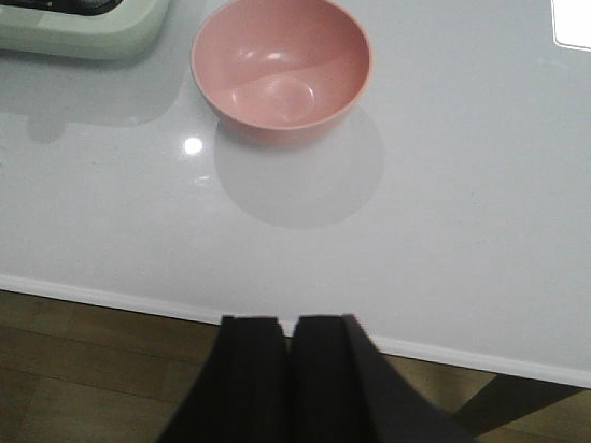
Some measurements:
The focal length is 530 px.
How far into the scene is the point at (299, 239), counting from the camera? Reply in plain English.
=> Its depth is about 0.394 m.
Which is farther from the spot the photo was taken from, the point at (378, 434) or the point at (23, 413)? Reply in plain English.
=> The point at (23, 413) is further away.
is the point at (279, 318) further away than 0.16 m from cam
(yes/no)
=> Yes.
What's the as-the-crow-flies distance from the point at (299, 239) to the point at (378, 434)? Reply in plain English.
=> ~0.323 m
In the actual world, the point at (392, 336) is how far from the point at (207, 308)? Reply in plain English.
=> Looks like 0.129 m.
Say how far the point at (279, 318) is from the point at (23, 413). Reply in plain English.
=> It's about 0.928 m.
